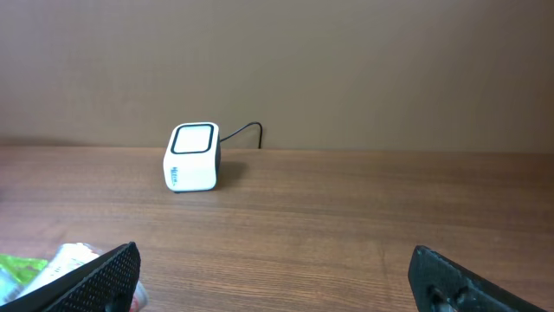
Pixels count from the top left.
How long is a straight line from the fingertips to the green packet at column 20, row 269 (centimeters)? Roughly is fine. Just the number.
41

